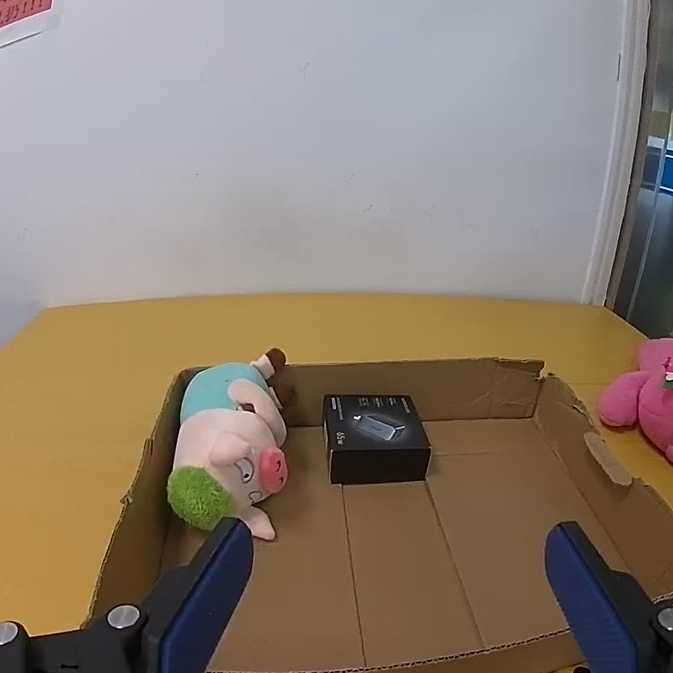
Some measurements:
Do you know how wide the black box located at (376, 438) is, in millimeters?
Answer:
To fit around the black box located at (376, 438), the fingers should spread 101 millimeters.
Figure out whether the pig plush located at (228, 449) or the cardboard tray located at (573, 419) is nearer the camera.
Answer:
Of the two, the cardboard tray located at (573, 419) and the pig plush located at (228, 449), the one nearest the camera is the pig plush.
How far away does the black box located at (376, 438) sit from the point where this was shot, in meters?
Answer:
The distance from the camera to the black box located at (376, 438) is 0.446 meters.
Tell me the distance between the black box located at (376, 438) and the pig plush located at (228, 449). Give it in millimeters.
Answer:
In the real scene, the black box located at (376, 438) and the pig plush located at (228, 449) are separated by 157 millimeters, point to point.
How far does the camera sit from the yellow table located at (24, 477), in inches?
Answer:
From where the picture was taken, the yellow table located at (24, 477) is about 15.1 inches away.
